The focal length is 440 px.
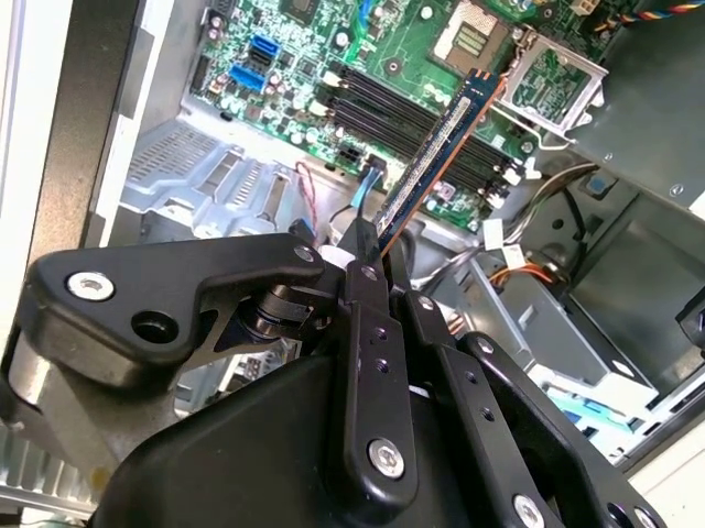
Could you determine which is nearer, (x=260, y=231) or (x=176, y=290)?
(x=176, y=290)

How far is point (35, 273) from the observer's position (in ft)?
0.216

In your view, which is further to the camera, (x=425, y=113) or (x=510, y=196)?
(x=510, y=196)

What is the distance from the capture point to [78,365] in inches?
2.58

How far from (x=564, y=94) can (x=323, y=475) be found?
12.90 inches

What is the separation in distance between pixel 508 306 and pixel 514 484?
0.308 meters

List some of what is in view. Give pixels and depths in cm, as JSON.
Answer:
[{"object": "ram", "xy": [435, 154], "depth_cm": 14.1}, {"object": "motherboard", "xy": [391, 50], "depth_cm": 29.2}]

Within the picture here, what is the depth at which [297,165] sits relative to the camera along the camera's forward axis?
33.7 cm

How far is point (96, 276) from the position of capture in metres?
0.071

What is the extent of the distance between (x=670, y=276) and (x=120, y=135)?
13.94 inches

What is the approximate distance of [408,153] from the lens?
0.322 metres

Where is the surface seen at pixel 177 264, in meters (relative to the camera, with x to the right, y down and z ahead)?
(-0.033, 0.000, 0.084)

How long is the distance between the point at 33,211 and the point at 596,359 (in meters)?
0.301

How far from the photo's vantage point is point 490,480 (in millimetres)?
67

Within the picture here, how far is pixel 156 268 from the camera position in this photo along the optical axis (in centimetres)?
8.0

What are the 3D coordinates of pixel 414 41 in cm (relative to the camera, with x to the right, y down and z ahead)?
(4.3, -14.9, 29.0)

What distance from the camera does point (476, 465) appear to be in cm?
7.1

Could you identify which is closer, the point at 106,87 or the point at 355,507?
the point at 355,507
